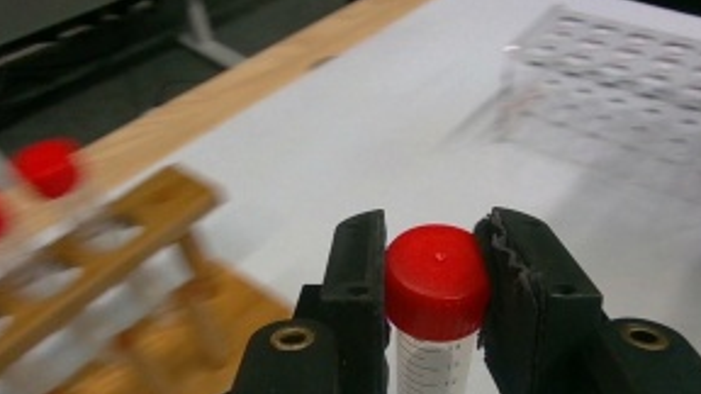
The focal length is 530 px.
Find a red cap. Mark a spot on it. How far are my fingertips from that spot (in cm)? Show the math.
Where the fingertips would meet: pixel (432, 274), depth: about 11.4 cm
Red cap: pixel (439, 285), depth: about 9.2 cm
Ahead = object depth - fingertip depth = 9.2 - 11.4 = -2.2 cm
Right of the fingertips: about -0.1 cm
Down from the fingertips: about 0.1 cm
Straight-line distance = sqrt(ahead^2 + right^2 + down^2) = sqrt((-2.2)^2 + (-0.1)^2 + 0.1^2) = 2.2 cm
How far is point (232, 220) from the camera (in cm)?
34.8
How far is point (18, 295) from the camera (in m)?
0.194
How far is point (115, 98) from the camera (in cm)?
162.1
